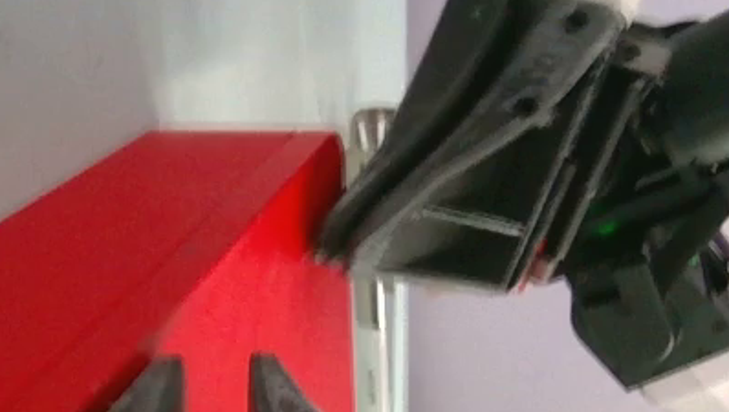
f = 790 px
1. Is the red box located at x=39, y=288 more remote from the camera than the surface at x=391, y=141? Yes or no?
No.
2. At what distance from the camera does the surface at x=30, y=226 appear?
19.5 cm.
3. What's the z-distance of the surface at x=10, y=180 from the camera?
20.2 cm.
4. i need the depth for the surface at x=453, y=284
27.6 cm.
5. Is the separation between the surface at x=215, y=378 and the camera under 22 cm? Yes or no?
Yes.
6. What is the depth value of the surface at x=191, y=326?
15.7 cm.
